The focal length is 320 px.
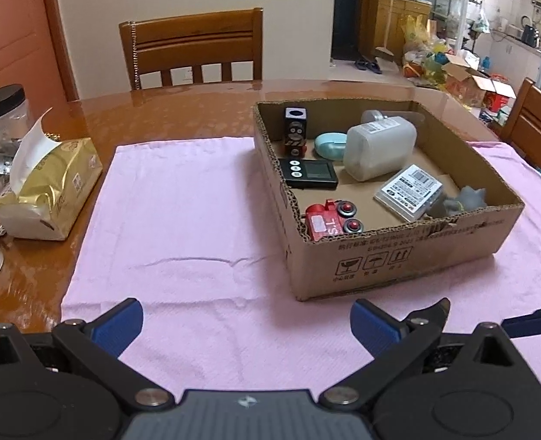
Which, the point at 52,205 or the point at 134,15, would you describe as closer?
the point at 52,205

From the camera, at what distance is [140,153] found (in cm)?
42.5

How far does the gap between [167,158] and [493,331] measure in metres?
0.413

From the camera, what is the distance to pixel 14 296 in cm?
24.7

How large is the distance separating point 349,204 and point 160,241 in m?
0.188

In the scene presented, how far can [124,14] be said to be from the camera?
1579 mm

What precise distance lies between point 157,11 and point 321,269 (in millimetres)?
2062

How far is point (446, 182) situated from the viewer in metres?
0.371

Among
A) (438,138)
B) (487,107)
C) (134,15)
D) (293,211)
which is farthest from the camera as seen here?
(487,107)

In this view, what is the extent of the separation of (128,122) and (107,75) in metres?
1.810

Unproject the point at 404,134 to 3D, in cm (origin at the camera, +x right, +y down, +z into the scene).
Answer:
(16.0, -10.0, 34.9)

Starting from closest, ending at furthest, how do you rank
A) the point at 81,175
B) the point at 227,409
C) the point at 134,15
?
the point at 227,409, the point at 81,175, the point at 134,15

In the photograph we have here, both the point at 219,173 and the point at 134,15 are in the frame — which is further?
the point at 134,15

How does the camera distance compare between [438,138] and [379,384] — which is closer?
[379,384]

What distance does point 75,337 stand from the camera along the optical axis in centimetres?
7.9

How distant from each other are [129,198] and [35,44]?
1.856 m

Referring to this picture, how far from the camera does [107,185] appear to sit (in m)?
0.373

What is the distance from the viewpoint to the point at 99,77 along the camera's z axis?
1847mm

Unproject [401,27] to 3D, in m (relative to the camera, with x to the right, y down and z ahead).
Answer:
(1.609, -2.288, 3.118)

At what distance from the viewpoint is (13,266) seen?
0.273 m

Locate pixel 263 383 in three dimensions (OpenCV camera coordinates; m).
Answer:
(-0.004, 0.119, 0.215)

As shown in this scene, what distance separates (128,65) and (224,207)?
0.638 metres

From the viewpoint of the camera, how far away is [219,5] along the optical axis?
65.80 inches
